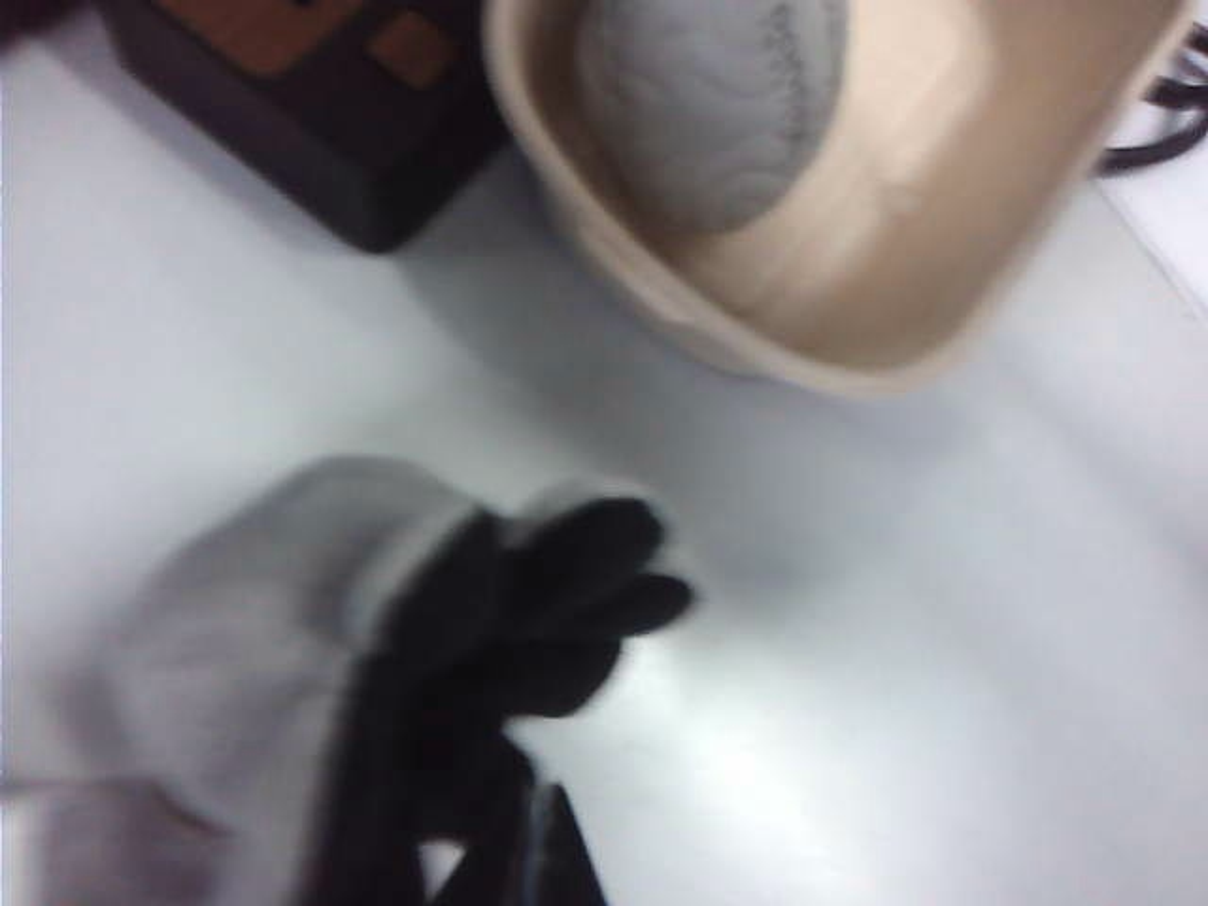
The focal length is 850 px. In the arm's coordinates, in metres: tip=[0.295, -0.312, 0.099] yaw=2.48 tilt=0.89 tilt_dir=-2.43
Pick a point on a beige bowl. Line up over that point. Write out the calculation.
Beige bowl: pixel (978, 104)
Spot straight below the gripper: (497, 792)
Error right in the image ≈ 0.123 m
Error up in the image ≈ 0.182 m
Image right, in the arm's axes = (cos(yaw), sin(yaw)) = (cos(2.48), sin(2.48)) = (-0.789, 0.614)
Image up, in the arm's axes = (-sin(yaw), cos(yaw)) = (-0.614, -0.789)
Move = error right · image right + error up · image up = 0.123 · (-0.789, 0.614) + 0.182 · (-0.614, -0.789) = (-0.209, -0.068) m
New position = tip + move = (0.295, -0.312) + (-0.209, -0.068) = (0.086, -0.380) m
Distance to move = √((-0.209)² + (-0.068)²) = 0.220 m
Lined up before moving (within 0.02 m)? 0.220 ≥ 0.02, so no
